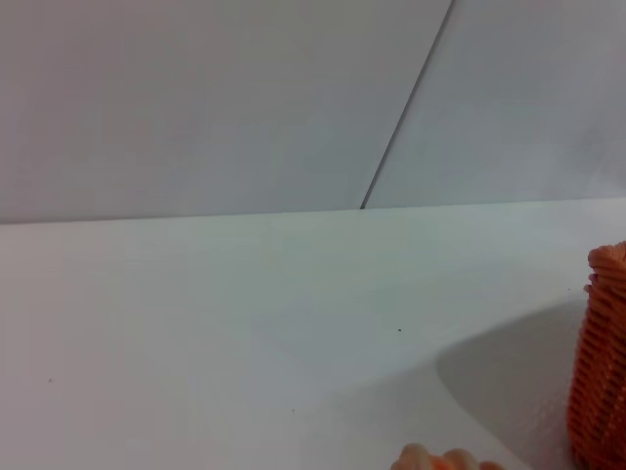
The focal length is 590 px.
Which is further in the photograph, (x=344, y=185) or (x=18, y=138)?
(x=344, y=185)

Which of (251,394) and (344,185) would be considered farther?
(344,185)

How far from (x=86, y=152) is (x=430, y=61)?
292 mm

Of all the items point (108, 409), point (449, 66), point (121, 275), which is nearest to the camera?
point (108, 409)

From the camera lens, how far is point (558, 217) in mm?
800

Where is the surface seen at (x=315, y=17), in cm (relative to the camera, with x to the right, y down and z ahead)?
(0.6, -15.5, 42.1)

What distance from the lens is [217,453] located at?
30.6 cm

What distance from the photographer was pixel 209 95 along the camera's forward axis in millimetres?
416

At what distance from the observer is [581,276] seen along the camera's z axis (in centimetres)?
64.8

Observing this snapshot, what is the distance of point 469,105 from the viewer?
1.900 feet

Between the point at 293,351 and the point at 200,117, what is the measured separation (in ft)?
0.579

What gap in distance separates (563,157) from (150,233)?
0.541 m

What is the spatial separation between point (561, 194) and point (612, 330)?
1.682ft

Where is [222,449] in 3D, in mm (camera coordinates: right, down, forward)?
(-43, 109, 309)

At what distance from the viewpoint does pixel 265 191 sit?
0.505 metres

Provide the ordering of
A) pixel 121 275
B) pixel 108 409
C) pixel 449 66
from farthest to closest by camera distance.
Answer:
pixel 449 66, pixel 121 275, pixel 108 409

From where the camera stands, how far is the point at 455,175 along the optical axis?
64.6 cm

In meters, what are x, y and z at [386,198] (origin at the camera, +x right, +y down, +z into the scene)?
(0.082, -0.040, 0.607)

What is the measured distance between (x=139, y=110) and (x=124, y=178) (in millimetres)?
54

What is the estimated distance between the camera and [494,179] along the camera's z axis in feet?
2.274

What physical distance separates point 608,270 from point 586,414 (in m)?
0.093

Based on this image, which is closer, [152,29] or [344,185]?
[152,29]

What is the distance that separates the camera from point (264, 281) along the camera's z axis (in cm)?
44.8
